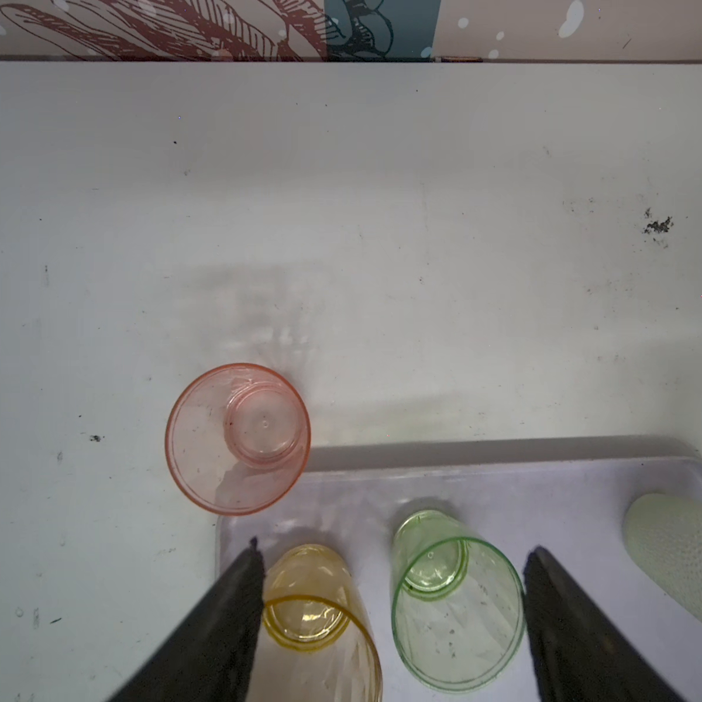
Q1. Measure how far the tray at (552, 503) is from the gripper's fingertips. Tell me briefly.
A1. Distance is 25.0 centimeters.

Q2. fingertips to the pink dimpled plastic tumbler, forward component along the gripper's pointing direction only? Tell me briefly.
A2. Roughly 15.9 centimeters.

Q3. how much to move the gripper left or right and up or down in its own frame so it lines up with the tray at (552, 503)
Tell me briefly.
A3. Go 12.5 centimeters to the right and 15.0 centimeters down.

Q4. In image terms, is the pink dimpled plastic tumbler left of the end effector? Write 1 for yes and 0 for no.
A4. 1

